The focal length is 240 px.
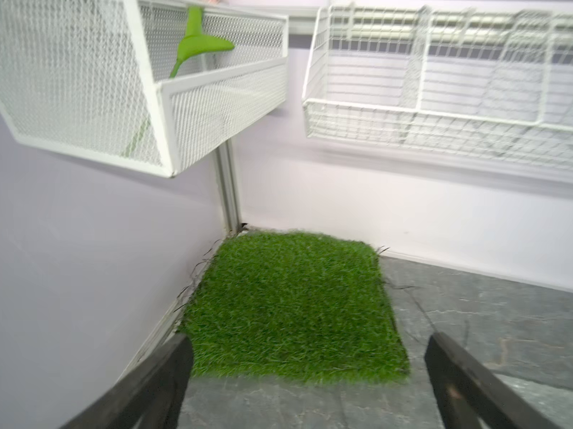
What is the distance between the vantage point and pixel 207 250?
52.7 cm

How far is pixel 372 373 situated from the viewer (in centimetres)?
30.9

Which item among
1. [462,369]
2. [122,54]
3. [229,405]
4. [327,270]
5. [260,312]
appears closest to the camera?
[462,369]

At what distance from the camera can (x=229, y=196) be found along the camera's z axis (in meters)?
0.53

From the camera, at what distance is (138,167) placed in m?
0.19

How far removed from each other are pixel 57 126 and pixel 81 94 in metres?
0.04

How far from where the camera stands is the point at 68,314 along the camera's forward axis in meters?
0.29

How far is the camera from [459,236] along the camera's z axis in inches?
18.48

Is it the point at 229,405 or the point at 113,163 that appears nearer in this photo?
the point at 113,163

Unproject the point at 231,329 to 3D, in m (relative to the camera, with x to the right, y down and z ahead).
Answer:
(-0.079, 0.156, 0.359)

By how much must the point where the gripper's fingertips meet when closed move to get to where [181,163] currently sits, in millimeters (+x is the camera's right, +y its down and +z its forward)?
(-84, -85, 89)

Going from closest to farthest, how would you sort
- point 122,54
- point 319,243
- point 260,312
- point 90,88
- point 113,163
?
point 122,54
point 90,88
point 113,163
point 260,312
point 319,243

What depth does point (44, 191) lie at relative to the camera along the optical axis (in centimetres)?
25.3

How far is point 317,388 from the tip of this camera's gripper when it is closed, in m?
0.28

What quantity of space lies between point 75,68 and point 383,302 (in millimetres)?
438

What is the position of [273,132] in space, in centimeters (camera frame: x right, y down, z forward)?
(-2.4, -15.0, 46.8)

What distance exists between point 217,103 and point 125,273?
270 mm

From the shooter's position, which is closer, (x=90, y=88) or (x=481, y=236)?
(x=90, y=88)

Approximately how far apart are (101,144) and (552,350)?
621mm

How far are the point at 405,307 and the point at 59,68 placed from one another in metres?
0.50

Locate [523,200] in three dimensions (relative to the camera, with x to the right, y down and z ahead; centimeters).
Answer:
(42.7, -2.4, 40.6)

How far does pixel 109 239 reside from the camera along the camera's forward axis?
32.2cm

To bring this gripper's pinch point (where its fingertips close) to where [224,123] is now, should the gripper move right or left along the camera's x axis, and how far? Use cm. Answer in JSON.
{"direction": "left", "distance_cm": 6.5}

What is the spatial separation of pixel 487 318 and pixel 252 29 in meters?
0.57

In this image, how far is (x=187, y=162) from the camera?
0.19 m

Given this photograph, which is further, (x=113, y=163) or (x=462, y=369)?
(x=113, y=163)

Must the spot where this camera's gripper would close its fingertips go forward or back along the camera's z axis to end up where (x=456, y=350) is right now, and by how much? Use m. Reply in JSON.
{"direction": "back", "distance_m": 0.022}
